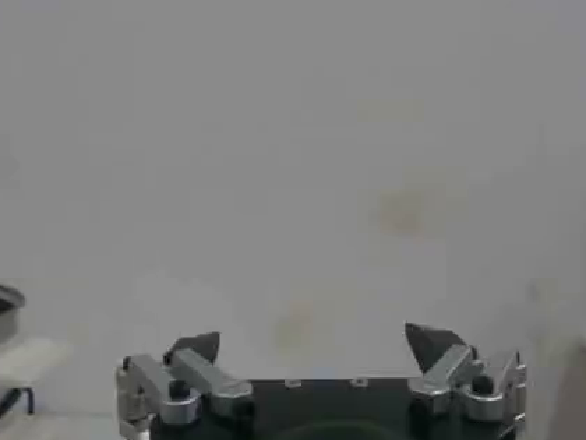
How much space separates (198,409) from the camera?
0.12 meters

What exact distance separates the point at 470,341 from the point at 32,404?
607 mm

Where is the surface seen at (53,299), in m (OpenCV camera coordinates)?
(-0.321, 0.107, 0.617)

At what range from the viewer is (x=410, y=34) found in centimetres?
64.0

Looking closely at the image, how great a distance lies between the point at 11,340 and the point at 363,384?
30.2cm

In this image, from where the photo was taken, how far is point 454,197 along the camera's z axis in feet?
2.12

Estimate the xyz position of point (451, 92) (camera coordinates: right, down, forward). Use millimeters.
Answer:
(220, -176, 643)

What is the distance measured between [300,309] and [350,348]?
0.296 feet

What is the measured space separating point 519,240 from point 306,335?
0.33 meters

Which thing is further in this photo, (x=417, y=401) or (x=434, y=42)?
(x=434, y=42)

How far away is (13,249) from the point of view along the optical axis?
0.62 m

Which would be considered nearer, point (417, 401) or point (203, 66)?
point (417, 401)

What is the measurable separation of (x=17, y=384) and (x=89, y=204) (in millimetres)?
368

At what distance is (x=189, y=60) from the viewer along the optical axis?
62.6 cm

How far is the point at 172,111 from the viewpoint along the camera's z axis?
624 millimetres

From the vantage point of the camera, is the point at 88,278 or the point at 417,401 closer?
the point at 417,401

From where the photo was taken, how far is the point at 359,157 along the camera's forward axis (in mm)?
637

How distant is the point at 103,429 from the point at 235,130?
42.5cm

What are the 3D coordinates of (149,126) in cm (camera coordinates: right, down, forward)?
(-19.1, -12.5, 62.2)

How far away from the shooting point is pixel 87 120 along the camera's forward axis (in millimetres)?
619

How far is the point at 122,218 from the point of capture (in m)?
0.62
